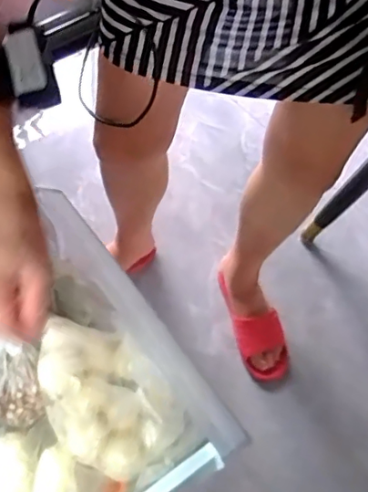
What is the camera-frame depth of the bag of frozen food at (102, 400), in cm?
48.8
